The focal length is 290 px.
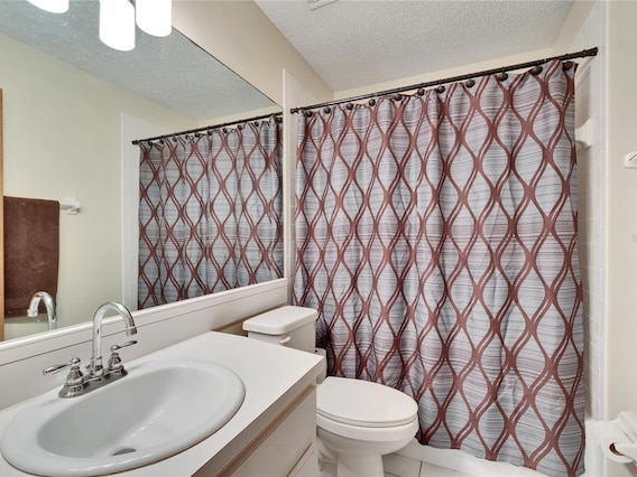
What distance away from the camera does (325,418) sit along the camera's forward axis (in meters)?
1.23

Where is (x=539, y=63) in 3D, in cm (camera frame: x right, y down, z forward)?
(100, -79, 132)

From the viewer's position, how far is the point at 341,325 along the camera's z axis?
164 centimetres

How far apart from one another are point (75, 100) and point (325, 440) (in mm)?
1539

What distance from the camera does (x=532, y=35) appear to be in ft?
5.65

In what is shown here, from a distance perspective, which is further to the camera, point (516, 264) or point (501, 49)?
point (501, 49)

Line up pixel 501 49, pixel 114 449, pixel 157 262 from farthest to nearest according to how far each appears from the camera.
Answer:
pixel 501 49
pixel 157 262
pixel 114 449

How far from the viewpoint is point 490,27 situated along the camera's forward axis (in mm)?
1655

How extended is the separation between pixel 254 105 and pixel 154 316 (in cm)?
115

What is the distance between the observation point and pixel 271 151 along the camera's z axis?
163 cm

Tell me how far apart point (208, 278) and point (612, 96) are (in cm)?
176

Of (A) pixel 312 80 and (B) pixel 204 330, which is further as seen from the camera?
(A) pixel 312 80

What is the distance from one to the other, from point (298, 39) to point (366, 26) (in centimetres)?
41

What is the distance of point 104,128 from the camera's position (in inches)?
34.7

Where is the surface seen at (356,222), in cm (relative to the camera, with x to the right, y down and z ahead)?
(21, -9, 163)

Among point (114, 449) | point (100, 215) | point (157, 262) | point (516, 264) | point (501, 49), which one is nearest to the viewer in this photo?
point (114, 449)

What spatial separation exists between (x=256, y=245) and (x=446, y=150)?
1.11 meters

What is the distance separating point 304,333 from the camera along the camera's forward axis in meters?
1.40

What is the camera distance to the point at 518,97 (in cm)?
136

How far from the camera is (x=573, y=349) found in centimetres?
126

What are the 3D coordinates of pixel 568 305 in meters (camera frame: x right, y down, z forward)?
(1.08, 0.29, 1.26)

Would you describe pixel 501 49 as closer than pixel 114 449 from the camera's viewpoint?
No

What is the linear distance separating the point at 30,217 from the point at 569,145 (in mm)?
1944
